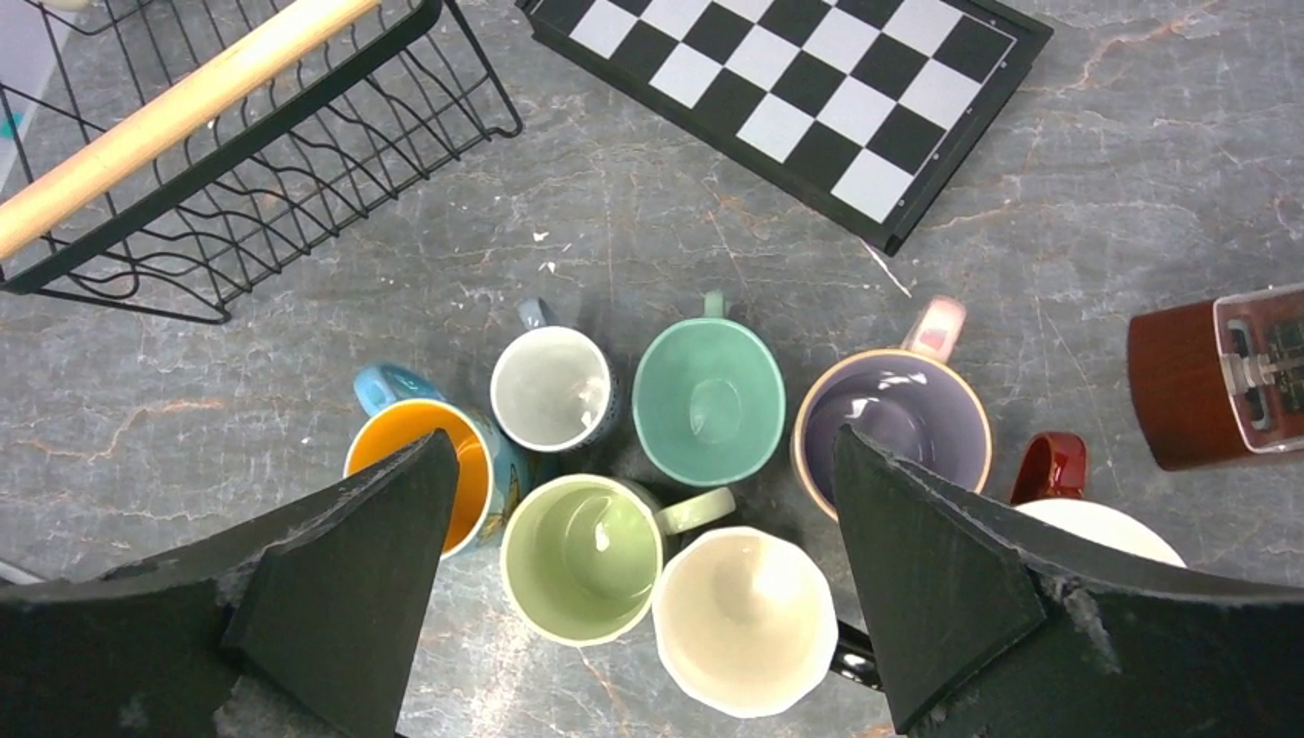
Which is narrower when measured in real life, the white cup near [554, 391] or the red cup near [1052, 472]?

The red cup.

Imagine someone sliding the red cup near [1052, 472] over to the green cup near [708, 380]. Right or left, in the image?

Left.

For a robot that picked up the red cup near [1052, 472], which way would it carry it to reach the white cup near [554, 391], left or right in the frame?

Left.

Estimate the width of the green cup near [708, 380]: is it below 4 cm? Return a boolean.

False

